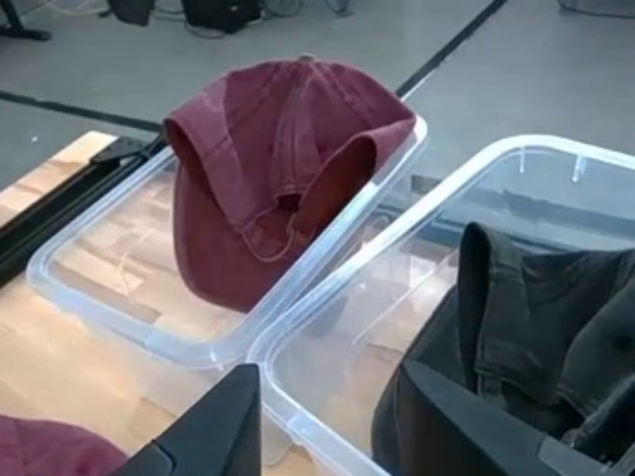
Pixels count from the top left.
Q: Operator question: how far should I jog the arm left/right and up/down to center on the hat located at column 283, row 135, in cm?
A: Left 1.1 cm, up 0.9 cm.
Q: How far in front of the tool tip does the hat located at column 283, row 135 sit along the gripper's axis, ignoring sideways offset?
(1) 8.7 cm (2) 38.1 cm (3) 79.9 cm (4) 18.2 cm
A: (2)
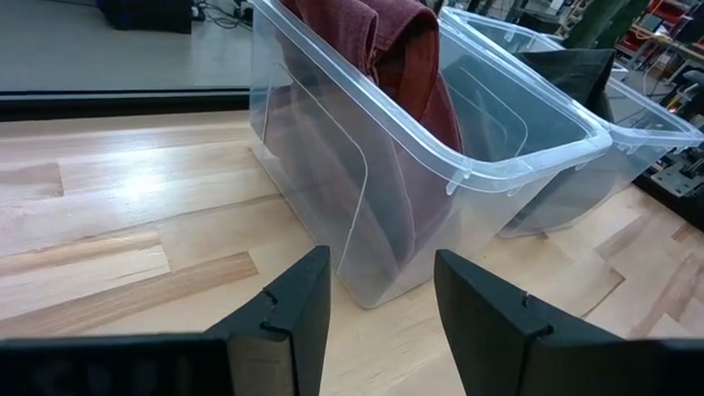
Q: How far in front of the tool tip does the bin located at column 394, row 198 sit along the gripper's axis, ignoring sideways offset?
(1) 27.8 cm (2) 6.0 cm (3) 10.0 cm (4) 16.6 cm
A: (3)
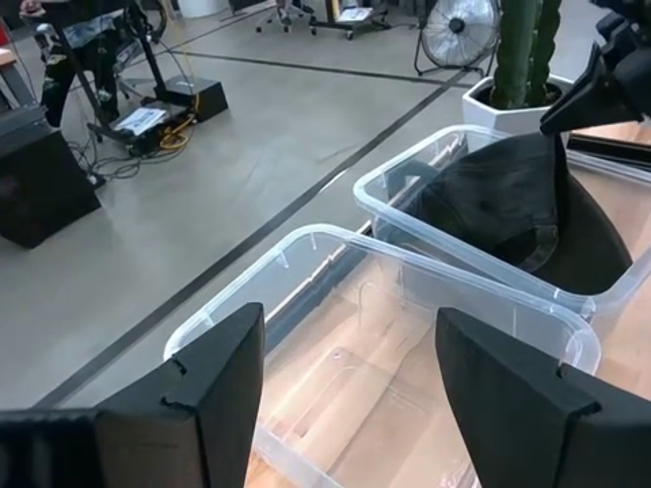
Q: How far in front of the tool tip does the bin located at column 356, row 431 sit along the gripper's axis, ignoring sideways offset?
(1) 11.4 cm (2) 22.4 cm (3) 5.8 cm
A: (2)
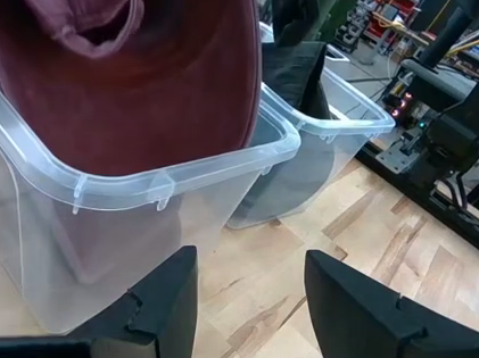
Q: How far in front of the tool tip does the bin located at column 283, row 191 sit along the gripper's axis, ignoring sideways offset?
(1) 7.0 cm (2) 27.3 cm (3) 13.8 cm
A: (2)
